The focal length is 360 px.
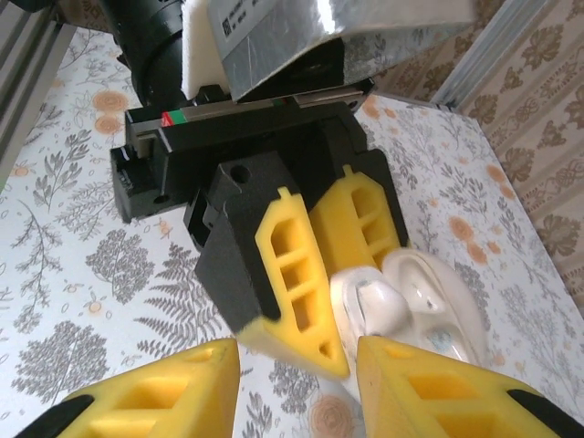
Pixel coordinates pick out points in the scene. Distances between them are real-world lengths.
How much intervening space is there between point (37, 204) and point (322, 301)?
13.55 inches

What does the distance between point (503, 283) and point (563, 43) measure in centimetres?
39.8

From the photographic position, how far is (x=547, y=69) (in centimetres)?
57.6

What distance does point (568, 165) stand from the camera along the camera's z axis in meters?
0.53

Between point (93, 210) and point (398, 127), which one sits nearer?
point (93, 210)

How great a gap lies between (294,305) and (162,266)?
0.27m

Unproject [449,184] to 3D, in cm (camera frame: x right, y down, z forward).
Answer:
(24.4, -5.3, 55.9)

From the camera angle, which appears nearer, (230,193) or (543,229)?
(230,193)

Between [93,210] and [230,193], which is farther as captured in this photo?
[93,210]

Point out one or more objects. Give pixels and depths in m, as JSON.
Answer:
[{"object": "case", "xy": [430, 306], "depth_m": 0.111}]

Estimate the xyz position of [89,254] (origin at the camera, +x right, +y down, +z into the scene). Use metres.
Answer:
(-0.190, 0.033, 0.328)

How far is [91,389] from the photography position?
6.6 centimetres

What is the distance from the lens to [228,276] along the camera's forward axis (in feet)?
0.37

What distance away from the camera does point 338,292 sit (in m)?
0.11

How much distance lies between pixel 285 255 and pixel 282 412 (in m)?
0.25

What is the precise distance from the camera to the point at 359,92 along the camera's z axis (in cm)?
14.5

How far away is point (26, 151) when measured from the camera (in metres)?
0.36

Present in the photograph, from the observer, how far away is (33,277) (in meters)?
0.30
